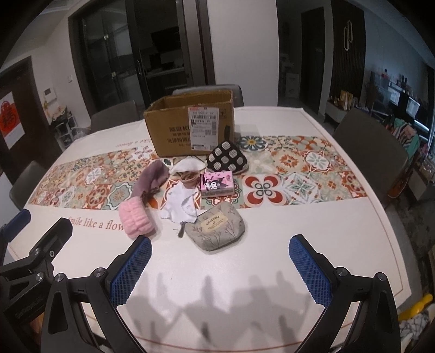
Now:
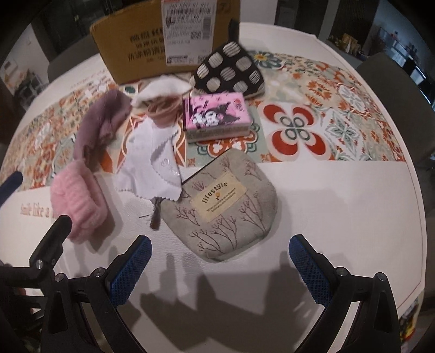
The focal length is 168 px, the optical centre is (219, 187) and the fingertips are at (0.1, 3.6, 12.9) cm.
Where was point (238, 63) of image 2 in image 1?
[230, 153]
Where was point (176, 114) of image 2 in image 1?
[196, 182]
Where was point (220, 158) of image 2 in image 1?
[217, 206]
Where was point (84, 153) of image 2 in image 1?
[142, 194]
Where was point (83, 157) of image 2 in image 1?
[141, 197]
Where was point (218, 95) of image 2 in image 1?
[219, 172]
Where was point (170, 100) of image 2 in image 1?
[193, 174]
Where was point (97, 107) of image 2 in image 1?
[149, 170]
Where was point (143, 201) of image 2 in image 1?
[175, 224]
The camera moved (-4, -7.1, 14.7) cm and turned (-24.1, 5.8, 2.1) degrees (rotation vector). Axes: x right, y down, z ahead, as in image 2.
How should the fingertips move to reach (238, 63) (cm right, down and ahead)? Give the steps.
Match in image 1: (230, 153)
Lens distortion: too large to triangulate
Depth ≈ 15.9 cm
Right of the camera ≈ 2.2 cm
Down from the camera ≈ -14.8 cm
From the fingertips = (right, down, depth) - fingertips = (2.2, -14.8, 15.9) - (0.1, 3.6, 12.9) = (2.1, -18.4, 3.0) cm
Between the fingers? no
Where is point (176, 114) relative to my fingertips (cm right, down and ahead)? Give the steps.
Match in image 1: (196, 182)
Lens distortion: small
With the camera's turn undone = (196, 182) rotated by (24.1, -5.8, -2.1) degrees = (173, 106)
Parallax in y = 106 - 114 = -8 px, too small to triangulate
Depth ≈ 18.9 cm
Right of the camera ≈ -5.4 cm
Down from the camera ≈ -9.0 cm
From the fingertips = (right, down, depth) - fingertips = (-5.4, -9.0, 18.9) - (0.1, 3.6, 12.9) = (-5.5, -12.6, 6.0) cm
Between the fingers? no
